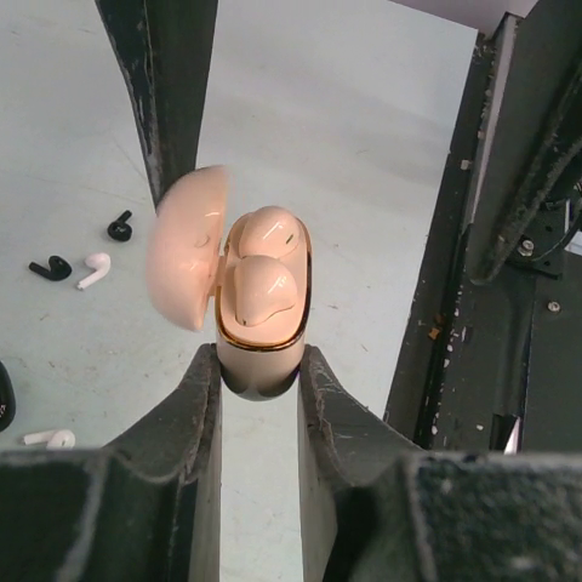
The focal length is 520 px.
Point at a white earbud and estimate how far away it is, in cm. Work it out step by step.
Pixel: (58, 435)
Opposite edges: (22, 441), (74, 438)
Span in the image = sqrt((74 - 22)^2 + (441 - 438)^2) = 52 px
Real span ≈ 3.2 cm
Depth = focal length * real span / span in the image = 520 * 3.2 / 52 = 32.0 cm
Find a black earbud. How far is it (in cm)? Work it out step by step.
Pixel: (58, 272)
Opposite edges: (29, 268), (70, 268)
Span in the image = 70 - 29 = 41 px
Real span ≈ 3.0 cm
Depth = focal length * real span / span in the image = 520 * 3.0 / 41 = 38.0 cm
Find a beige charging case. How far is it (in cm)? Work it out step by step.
Pixel: (255, 278)
Opposite edges: (165, 197), (303, 346)
Span in the image = sqrt((303 - 165)^2 + (346 - 197)^2) = 203 px
Real span ≈ 4.8 cm
Depth = focal length * real span / span in the image = 520 * 4.8 / 203 = 12.3 cm
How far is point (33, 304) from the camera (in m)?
0.364
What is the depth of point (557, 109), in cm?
11.1
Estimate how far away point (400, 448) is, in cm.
7.8
